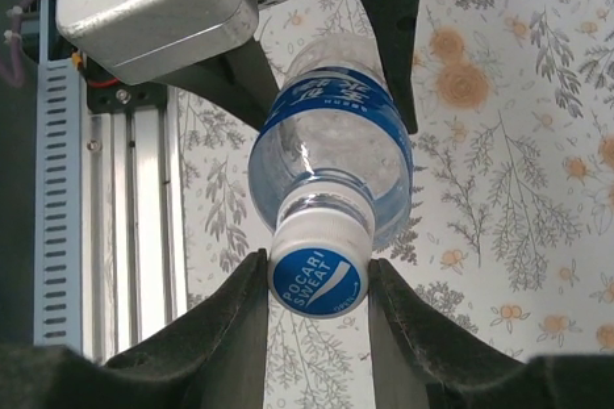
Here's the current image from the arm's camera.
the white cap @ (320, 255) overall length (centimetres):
4.0
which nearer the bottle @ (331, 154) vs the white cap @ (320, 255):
white cap
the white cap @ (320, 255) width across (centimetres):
2.7
